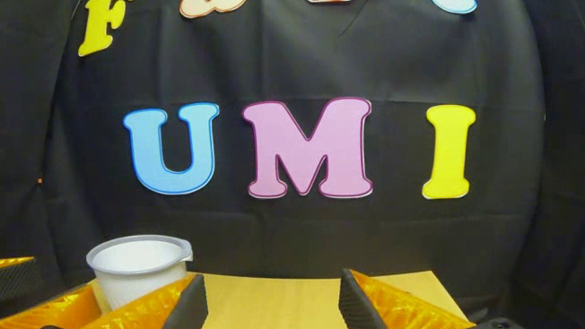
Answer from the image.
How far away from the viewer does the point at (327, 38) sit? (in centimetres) 51.7
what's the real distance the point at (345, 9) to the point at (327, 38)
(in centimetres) 9.1
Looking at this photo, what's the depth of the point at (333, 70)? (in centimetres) 52.6
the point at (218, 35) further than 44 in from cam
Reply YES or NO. NO
